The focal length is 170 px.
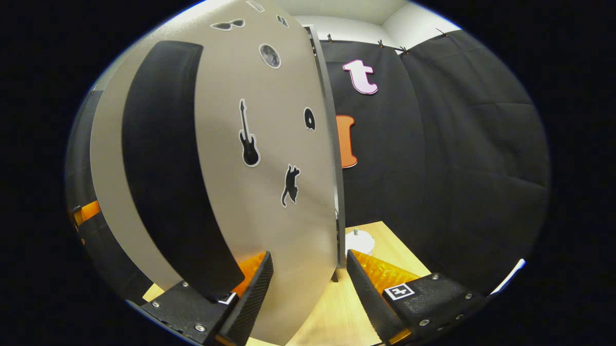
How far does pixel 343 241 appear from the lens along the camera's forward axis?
15.89 inches

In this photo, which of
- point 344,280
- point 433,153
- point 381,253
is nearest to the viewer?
point 344,280

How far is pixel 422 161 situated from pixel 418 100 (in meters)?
0.481

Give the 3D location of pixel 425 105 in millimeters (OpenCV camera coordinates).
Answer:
(774, -514, 786)

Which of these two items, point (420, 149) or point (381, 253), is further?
point (420, 149)

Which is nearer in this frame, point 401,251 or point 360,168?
point 401,251

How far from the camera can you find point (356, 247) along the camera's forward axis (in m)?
0.501

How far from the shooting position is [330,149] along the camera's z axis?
355 mm

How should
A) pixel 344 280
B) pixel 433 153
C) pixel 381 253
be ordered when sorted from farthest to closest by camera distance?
pixel 433 153
pixel 381 253
pixel 344 280

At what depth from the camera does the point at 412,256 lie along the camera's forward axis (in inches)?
20.01

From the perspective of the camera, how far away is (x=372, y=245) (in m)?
0.507

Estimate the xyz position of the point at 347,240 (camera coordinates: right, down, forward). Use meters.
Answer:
(0.144, 0.273, 0.530)

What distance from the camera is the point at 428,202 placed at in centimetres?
85.4

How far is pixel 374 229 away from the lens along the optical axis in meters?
0.836

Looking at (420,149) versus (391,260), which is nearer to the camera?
(391,260)

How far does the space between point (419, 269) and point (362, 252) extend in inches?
10.89

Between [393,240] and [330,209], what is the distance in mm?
586

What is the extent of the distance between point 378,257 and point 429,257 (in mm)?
633

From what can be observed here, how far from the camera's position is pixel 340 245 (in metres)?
0.405

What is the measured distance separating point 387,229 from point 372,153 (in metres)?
0.505

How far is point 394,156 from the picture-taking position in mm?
890

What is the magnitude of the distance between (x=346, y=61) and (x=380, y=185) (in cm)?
92.8

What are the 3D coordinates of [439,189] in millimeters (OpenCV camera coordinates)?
(822, 103, 767)
